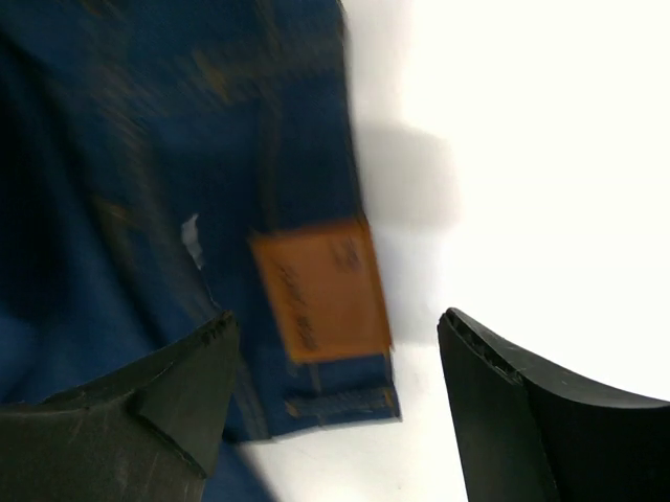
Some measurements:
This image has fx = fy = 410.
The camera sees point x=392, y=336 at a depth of 194mm.
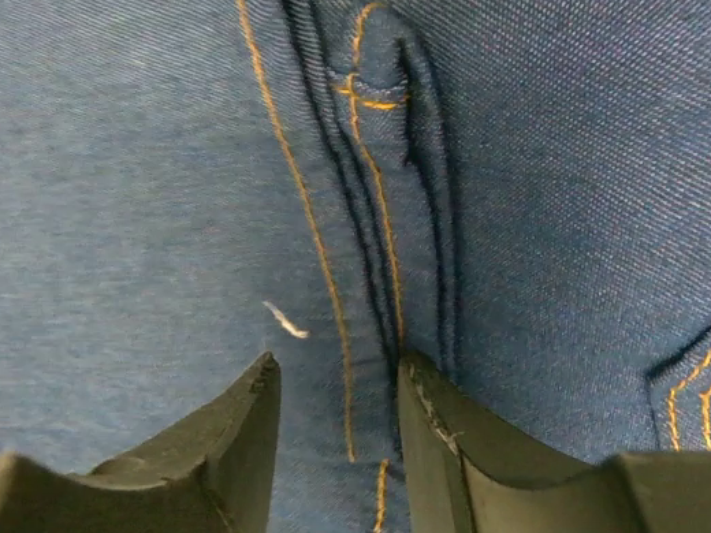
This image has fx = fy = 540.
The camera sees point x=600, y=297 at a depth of 109mm.
